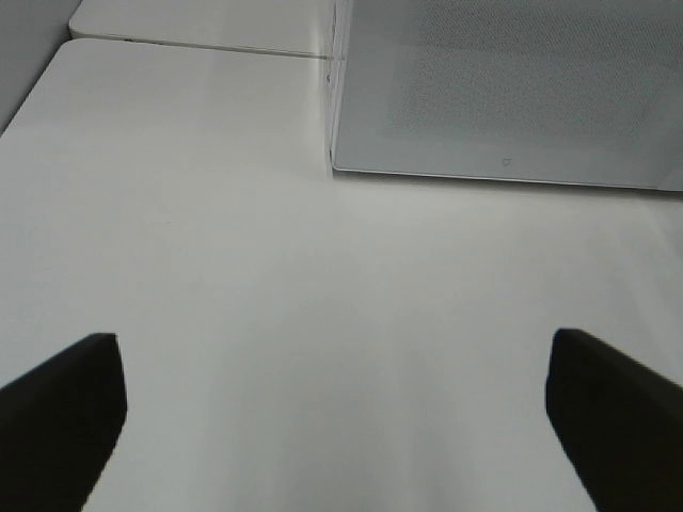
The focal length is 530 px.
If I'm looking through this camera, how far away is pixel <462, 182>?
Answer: 20.9 inches
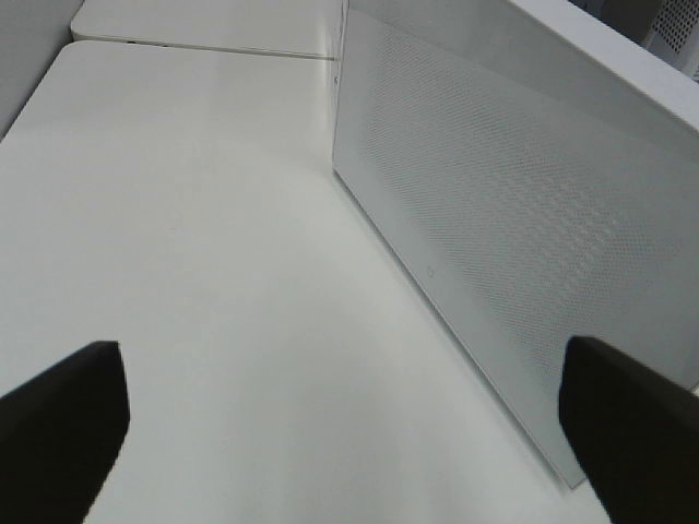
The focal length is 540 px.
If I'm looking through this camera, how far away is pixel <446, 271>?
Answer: 15.5 inches
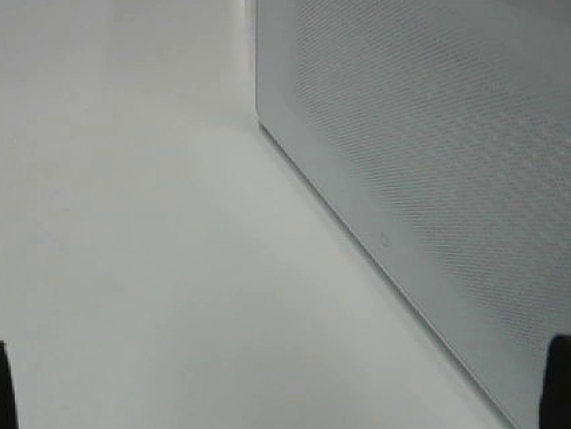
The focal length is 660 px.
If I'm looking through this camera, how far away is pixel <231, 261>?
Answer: 17.9 inches
